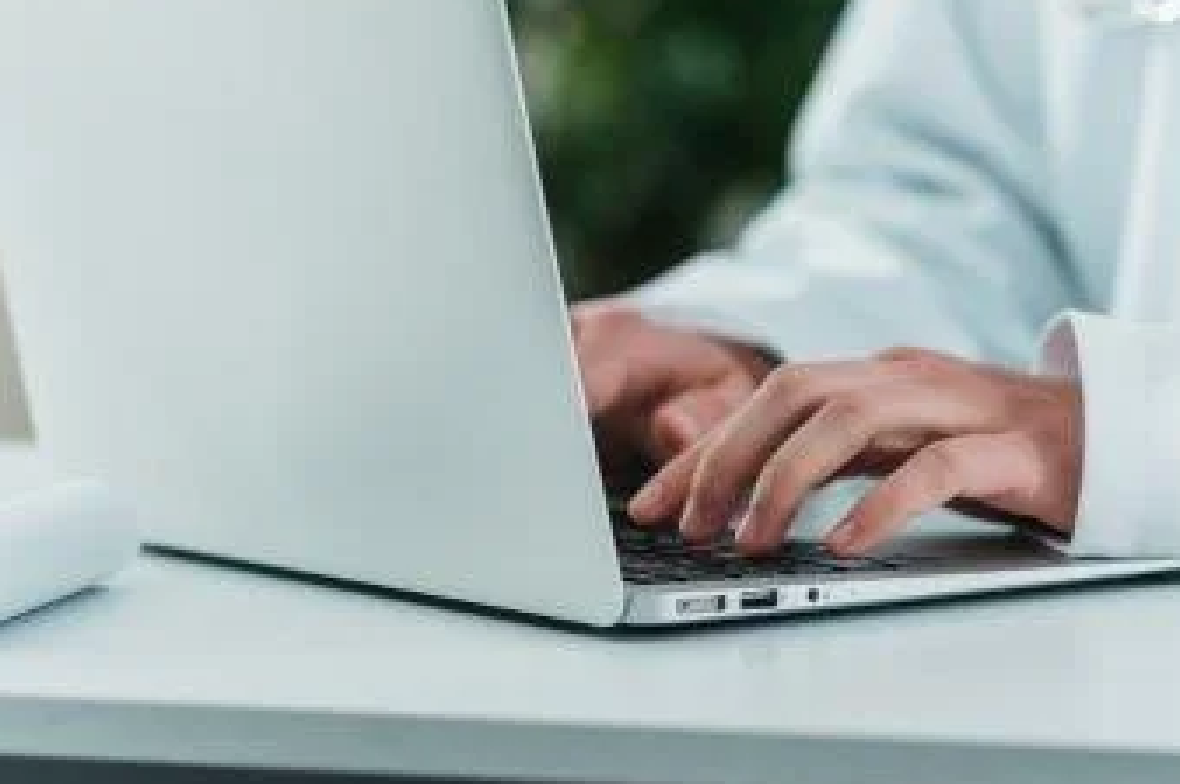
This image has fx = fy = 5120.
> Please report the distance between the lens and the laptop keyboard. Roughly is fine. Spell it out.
One hundred seventy-six centimetres.
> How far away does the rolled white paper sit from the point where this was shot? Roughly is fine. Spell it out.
One hundred sixty-nine centimetres.
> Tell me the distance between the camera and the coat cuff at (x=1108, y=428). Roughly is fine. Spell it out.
One hundred seventy-eight centimetres.
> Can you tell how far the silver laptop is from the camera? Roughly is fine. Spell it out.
One hundred seventy centimetres.
